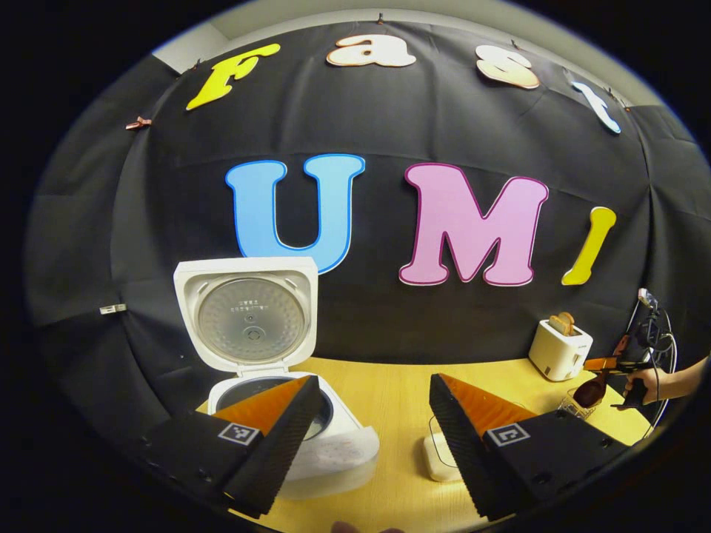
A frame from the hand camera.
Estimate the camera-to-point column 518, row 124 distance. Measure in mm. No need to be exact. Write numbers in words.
three hundred eighty-eight millimetres

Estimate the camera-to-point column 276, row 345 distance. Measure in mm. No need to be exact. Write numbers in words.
four hundred eighteen millimetres

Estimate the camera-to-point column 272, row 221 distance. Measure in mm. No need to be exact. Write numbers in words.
five hundred twenty-one millimetres

